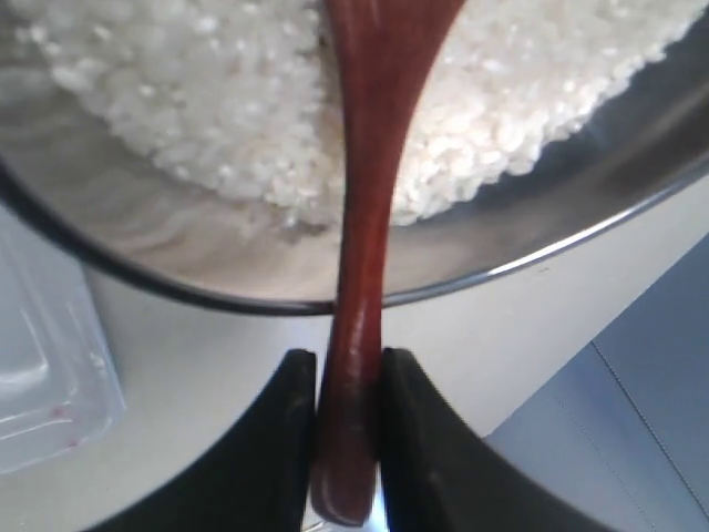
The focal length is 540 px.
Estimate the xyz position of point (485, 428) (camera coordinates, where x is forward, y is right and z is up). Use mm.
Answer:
(671, 162, -227)

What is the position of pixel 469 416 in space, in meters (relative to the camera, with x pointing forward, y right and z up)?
(0.572, 0.121, -0.181)

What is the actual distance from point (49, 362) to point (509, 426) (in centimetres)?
104.5

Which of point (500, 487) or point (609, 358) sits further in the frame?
point (609, 358)

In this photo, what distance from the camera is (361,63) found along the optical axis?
0.091 meters

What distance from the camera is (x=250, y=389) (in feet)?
0.921

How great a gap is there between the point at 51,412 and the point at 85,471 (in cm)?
8.0

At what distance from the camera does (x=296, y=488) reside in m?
0.079

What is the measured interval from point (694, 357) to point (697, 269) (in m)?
0.131

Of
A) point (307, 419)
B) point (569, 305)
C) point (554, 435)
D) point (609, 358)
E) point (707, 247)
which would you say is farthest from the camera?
point (554, 435)

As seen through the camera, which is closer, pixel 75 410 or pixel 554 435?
pixel 75 410

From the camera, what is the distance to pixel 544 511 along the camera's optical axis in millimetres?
63

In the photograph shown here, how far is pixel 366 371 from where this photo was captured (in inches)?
4.07

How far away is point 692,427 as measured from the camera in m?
0.785

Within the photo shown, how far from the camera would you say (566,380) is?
98.9cm

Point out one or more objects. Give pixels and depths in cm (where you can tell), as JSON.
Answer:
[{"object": "white rice", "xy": [223, 100]}, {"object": "steel bowl", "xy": [167, 255]}, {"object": "dark reddish-brown wooden spoon", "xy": [371, 166], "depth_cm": 9.6}]

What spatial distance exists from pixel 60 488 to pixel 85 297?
0.165 metres

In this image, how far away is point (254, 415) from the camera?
87mm
